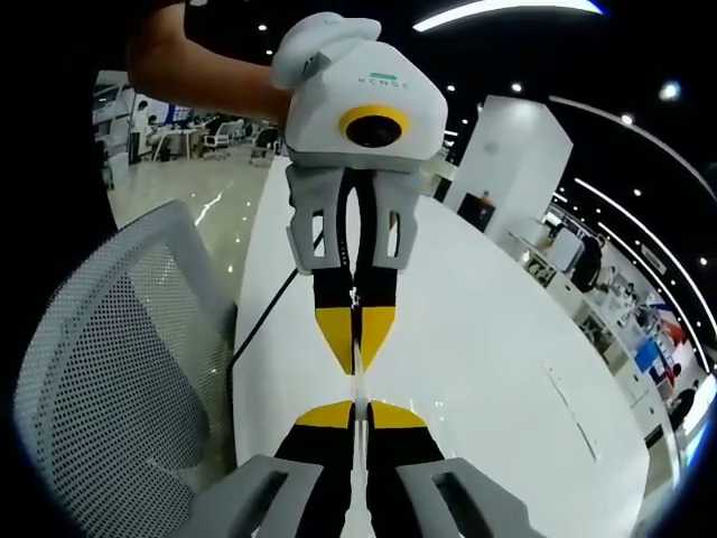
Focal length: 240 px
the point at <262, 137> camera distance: 157.9 in
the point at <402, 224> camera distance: 5.5 in
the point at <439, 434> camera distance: 9.0 in
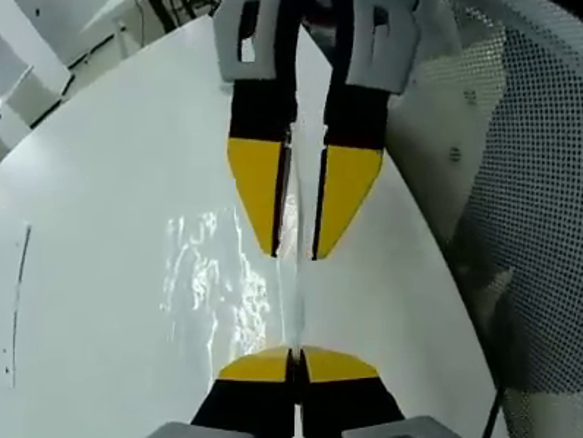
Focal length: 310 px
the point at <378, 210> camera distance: 9.8 in
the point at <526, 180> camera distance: 6.5 in
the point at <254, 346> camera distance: 8.9 in
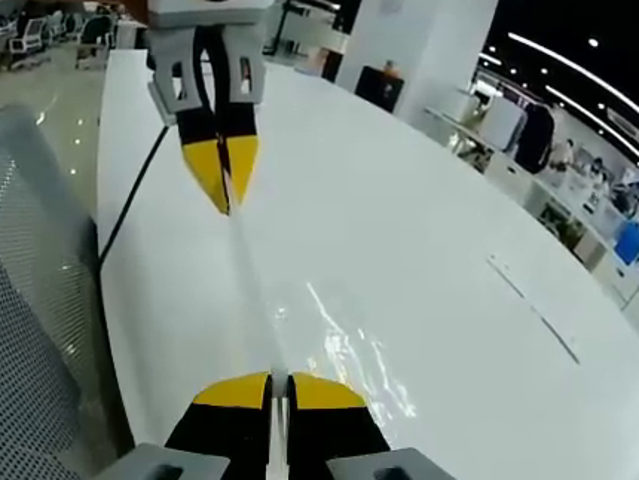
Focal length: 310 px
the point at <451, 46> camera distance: 90.5 in
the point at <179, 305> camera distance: 9.8 in
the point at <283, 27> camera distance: 192.6 in
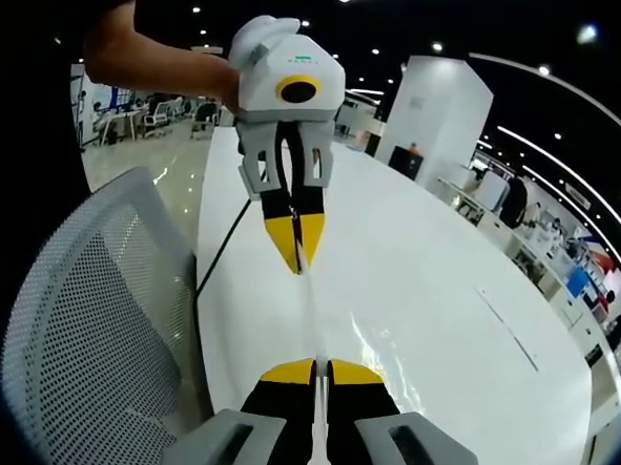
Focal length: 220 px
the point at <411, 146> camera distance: 97.8 in
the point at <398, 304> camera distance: 13.0 in
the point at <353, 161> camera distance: 50.4 in
